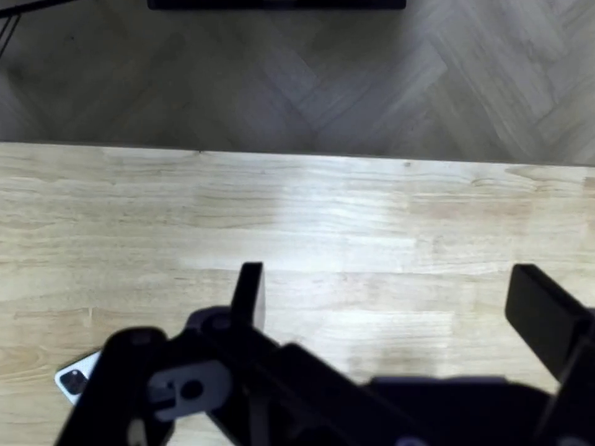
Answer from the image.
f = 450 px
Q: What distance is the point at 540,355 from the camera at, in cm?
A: I'd estimate 13.8 centimetres.
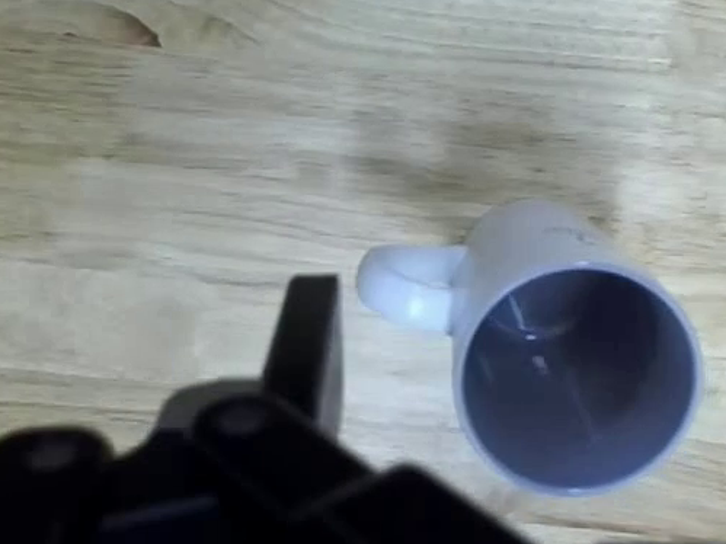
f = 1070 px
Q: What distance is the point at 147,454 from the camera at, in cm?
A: I'd estimate 12.1 centimetres.
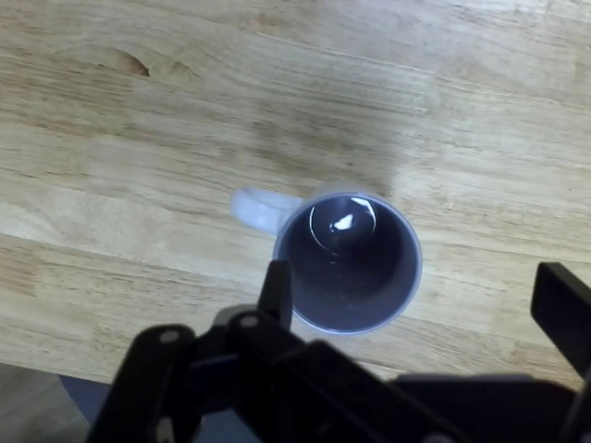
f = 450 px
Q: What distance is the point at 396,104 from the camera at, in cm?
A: I'd estimate 35.3 centimetres.
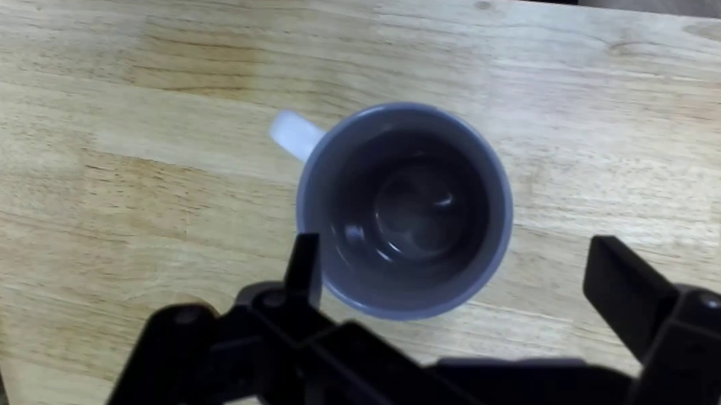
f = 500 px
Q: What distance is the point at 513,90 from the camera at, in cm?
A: I'd estimate 30.6 centimetres.
